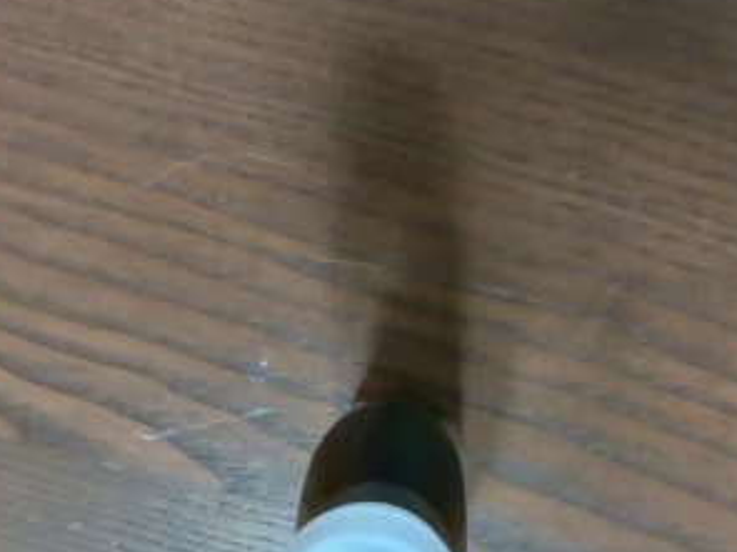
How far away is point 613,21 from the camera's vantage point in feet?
0.739

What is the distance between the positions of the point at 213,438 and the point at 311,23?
119 mm

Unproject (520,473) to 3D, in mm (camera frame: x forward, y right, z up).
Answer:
(220, 42, -55)

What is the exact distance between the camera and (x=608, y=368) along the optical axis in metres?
0.219

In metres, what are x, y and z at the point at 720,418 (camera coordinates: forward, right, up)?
(0.216, 0.097, -0.039)

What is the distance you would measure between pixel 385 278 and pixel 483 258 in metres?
0.027

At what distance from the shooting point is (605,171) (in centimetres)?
22.3

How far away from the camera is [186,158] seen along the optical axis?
233mm

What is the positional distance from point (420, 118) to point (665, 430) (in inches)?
4.32

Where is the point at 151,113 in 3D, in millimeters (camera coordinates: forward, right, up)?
(234, -60, 45)

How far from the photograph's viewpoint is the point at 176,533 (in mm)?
227

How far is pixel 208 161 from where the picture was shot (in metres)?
0.232

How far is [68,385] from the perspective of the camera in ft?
0.760

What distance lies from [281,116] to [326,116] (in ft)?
0.041

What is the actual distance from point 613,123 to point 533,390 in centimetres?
7.7

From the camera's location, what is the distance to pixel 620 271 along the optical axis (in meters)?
0.221

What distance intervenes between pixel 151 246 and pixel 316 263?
0.047m

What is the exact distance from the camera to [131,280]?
0.232m
